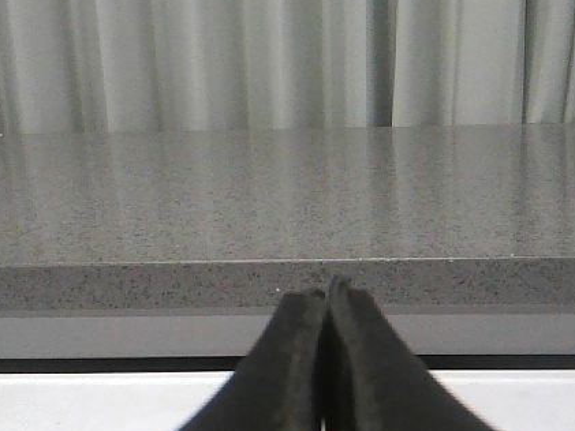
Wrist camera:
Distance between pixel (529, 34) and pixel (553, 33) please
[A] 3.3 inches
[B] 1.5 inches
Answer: B
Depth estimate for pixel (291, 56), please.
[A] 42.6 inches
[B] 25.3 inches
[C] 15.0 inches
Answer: A
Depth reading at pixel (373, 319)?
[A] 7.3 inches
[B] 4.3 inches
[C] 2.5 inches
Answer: B
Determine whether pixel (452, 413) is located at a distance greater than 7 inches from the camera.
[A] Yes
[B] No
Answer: B
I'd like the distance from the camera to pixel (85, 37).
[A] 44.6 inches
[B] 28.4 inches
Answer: A
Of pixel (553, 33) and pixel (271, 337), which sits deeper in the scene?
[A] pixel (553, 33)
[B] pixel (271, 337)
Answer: A
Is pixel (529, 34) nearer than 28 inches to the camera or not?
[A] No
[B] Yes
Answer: A
